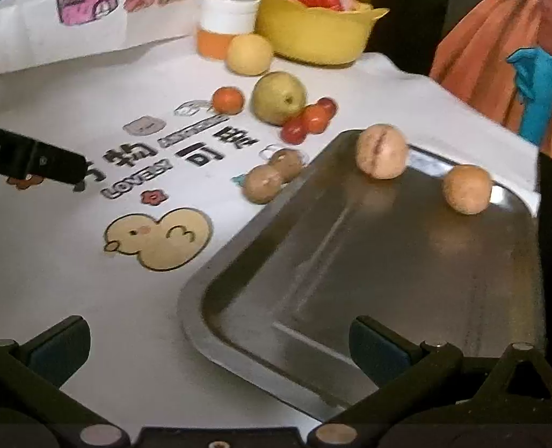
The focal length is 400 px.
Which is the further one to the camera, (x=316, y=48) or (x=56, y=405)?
(x=316, y=48)

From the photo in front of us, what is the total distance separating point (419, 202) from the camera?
1.080ft

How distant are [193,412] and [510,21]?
2.940ft

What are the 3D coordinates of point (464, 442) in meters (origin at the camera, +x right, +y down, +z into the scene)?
(0.032, 0.034, 0.053)

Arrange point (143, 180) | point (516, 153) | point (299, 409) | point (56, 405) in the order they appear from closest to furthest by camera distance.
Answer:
point (56, 405) → point (299, 409) → point (143, 180) → point (516, 153)

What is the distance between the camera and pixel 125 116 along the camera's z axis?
0.366 m

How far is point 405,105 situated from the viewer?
1.704ft

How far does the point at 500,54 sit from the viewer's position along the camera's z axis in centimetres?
71.9

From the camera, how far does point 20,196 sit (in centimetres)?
25.1

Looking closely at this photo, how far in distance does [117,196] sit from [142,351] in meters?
0.130

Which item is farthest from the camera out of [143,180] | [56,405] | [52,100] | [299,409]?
[52,100]

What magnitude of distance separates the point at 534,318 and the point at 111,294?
265mm

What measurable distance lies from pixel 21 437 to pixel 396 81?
64.6 centimetres

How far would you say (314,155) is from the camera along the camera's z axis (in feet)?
1.196

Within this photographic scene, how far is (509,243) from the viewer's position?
0.306m

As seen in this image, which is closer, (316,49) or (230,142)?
(230,142)

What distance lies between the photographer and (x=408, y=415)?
0.066m

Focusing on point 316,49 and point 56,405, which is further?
point 316,49

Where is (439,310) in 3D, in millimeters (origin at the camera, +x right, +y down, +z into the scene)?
(105, 54, 238)

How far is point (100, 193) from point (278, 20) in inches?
15.02

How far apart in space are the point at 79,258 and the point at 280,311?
0.124 metres

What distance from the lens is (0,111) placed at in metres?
0.335

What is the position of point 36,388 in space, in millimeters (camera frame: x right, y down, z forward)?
(-44, 32, 62)
